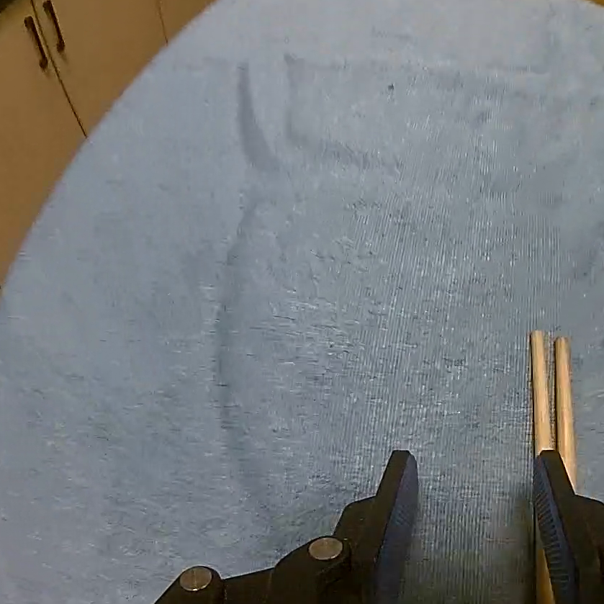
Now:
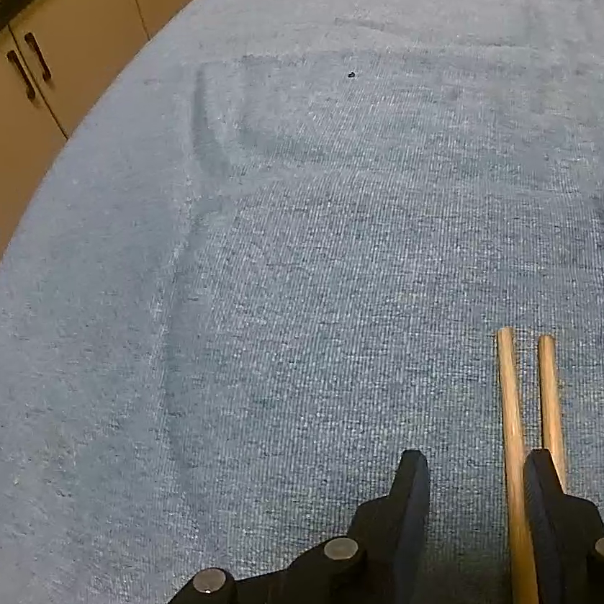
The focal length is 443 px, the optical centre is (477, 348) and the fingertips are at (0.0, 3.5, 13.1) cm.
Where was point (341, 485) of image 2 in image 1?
[385, 455]
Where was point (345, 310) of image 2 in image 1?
[390, 303]
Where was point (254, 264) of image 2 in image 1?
[306, 255]
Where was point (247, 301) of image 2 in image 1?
[299, 288]
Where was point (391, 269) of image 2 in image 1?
[430, 271]
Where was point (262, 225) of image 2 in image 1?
[312, 221]
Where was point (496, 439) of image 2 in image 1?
[517, 421]
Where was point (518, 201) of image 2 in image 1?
[539, 219]
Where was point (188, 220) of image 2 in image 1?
[240, 209]
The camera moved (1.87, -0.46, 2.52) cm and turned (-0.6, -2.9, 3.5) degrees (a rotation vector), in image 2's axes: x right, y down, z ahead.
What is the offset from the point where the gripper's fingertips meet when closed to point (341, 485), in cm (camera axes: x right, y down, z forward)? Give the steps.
In image 1: (385, 455)
Lens distortion: noticeable, but triangulation still works here
Corrected for the turn = (385, 455) rotated by (0.6, 2.9, -3.5) degrees = (415, 454)
Shift in x = 415 − 341 = 74 px
Pixels from centre = 415 − 477 = -62 px
Depth = (focal length × move right − pixels from centre × move ahead) ÷ shift = (443 × 1.87 − (-62) × 2.52) ÷ 74 = (828.41 − (-156.24)) ÷ 74 = 984.65 ÷ 74 = 13.3 cm
Right of the camera ≈ -4.4 cm
Down from the camera ≈ 4.4 cm
Offset = (right, down, depth) − fingertips = (-4.4, 4.4, 13.3) − (0.0, 3.5, 13.1) = (-4.4, 0.9, 0.2) cm
Is that point where the fingertips would close? maybe
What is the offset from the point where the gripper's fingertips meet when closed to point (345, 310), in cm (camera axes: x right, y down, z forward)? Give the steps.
In image 1: (390, 303)
Lens distortion: small
Corrected for the turn = (390, 303) rotated by (0.6, 2.9, -3.5) degrees = (410, 303)
Shift in x = 410 − 345 = 65 px
Pixels from centre = 410 − 477 = -67 px
Depth = (focal length × move right − pixels from centre × move ahead) ÷ shift = (443 × 1.87 − (-67) × 2.52) ÷ 65 = (828.41 − (-168.84)) ÷ 65 = 997.25 ÷ 65 = 15.3 cm
Right of the camera ≈ -4.7 cm
Down from the camera ≈ -1.4 cm
Offset = (right, down, depth) − fingertips = (-4.7, -1.4, 15.3) − (0.0, 3.5, 13.1) = (-4.7, -4.9, 2.2) cm
Is that point where the fingertips would close? no
